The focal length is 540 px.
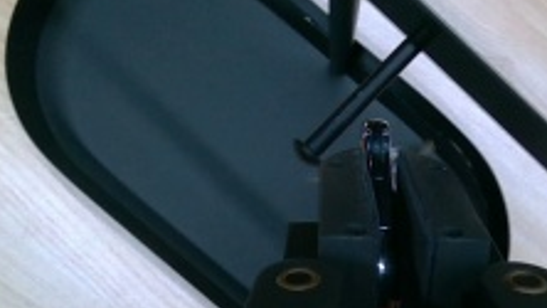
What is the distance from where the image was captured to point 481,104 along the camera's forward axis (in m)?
0.132

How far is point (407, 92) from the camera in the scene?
0.298 metres

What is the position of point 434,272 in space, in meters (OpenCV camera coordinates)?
(0.023, 0.017, 0.073)

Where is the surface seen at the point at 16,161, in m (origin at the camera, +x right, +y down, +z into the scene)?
(-0.145, 0.005, 0.323)

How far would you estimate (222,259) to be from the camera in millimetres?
309

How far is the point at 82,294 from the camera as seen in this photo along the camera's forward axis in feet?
1.032

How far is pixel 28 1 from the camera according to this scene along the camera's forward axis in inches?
11.97

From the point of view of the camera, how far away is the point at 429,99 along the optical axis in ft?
1.013

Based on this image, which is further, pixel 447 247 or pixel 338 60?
pixel 338 60

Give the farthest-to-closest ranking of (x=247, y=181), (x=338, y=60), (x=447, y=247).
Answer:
(x=247, y=181) > (x=338, y=60) > (x=447, y=247)

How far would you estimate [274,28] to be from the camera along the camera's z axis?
12.43 inches

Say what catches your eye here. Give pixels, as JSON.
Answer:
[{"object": "thin black ring", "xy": [378, 144]}]

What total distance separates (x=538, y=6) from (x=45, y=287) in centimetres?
33.1

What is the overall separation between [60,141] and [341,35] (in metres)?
0.178

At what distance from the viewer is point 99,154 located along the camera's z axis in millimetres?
319

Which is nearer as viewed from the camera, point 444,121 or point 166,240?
point 444,121

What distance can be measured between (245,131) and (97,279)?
11.9 cm

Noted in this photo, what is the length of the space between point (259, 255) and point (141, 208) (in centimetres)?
7.2
